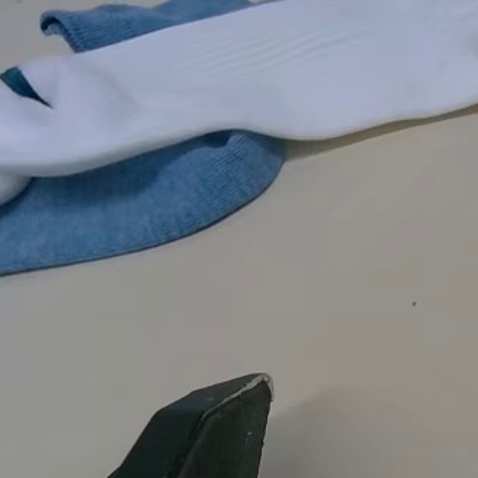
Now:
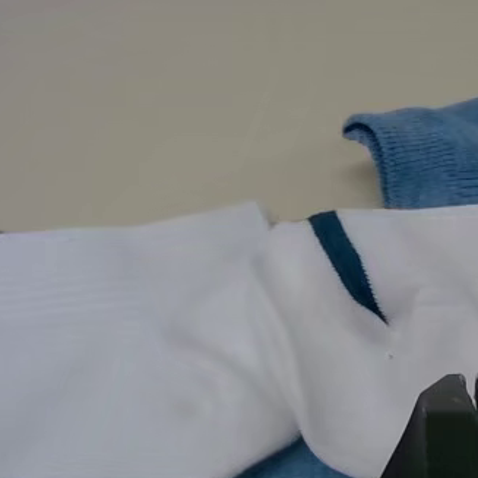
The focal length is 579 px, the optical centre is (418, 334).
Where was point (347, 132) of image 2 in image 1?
[45, 27]
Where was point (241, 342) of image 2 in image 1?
out of view
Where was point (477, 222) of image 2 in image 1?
[127, 54]
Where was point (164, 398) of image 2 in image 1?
out of view
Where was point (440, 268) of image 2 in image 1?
[90, 78]
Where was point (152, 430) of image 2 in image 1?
out of view
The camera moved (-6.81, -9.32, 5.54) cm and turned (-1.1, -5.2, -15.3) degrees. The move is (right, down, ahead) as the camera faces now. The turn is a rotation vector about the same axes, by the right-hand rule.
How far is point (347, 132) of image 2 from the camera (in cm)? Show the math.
Match in image 1: (45, 27)
Lens distortion: too large to triangulate
Estimated depth ≈ 17.8 cm
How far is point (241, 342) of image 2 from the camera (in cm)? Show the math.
Match in image 1: out of view, so can't triangulate
Estimated depth ≈ 12.3 cm
